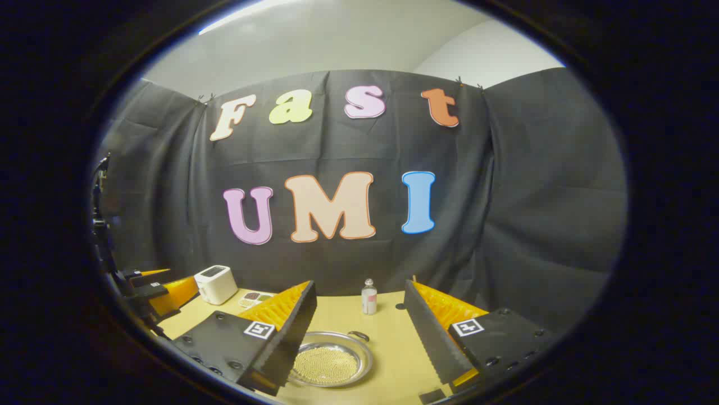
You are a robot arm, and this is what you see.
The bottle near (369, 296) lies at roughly 62.2 cm from the camera.
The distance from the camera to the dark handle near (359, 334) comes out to 46.9 cm.
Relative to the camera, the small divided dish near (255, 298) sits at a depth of 66.0 cm.
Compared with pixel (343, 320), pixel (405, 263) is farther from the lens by 23.9 cm.
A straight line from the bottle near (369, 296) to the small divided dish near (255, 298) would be 55.9 cm long.
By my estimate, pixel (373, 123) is 75.3 cm from the camera.
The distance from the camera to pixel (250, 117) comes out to 68.2 cm.
